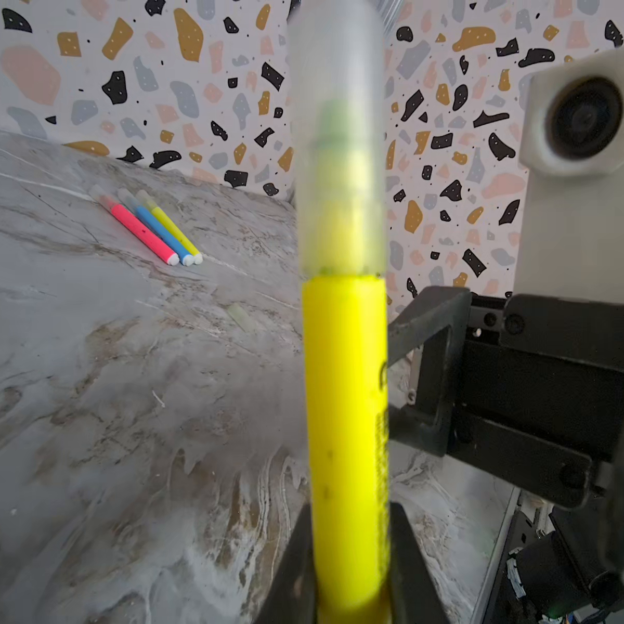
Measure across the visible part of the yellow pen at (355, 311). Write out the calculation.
Actual span: about 1.4 cm
Edges: (302, 312), (385, 311)
Apparent span = sqrt((385 - 302)^2 + (312 - 311)^2) = 83 px
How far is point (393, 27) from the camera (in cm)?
70.6
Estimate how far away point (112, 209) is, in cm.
42.5
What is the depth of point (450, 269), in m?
0.715
